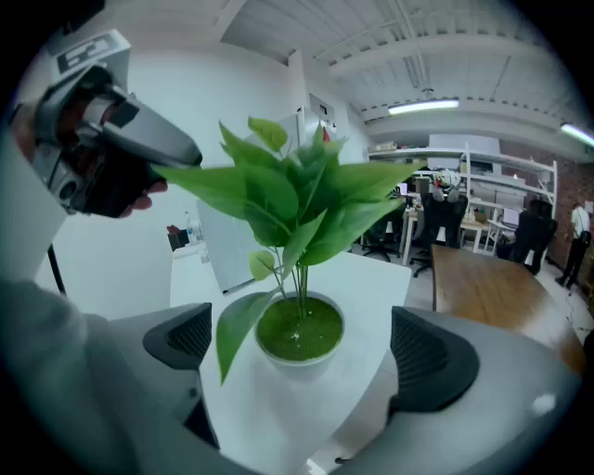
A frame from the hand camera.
Distance to the spot at pixel (380, 126) exceeds distance to the spot at pixel (257, 361) by how much? [m] Round it. Leave out the unit. 2.2
The spot at pixel (369, 123) from the spot at pixel (406, 152), distance? [m] Round it. Leave out the unit. 1.2
Would the spot at pixel (370, 314) be farther from the viewpoint than the spot at pixel (369, 123)? (Y/N) N
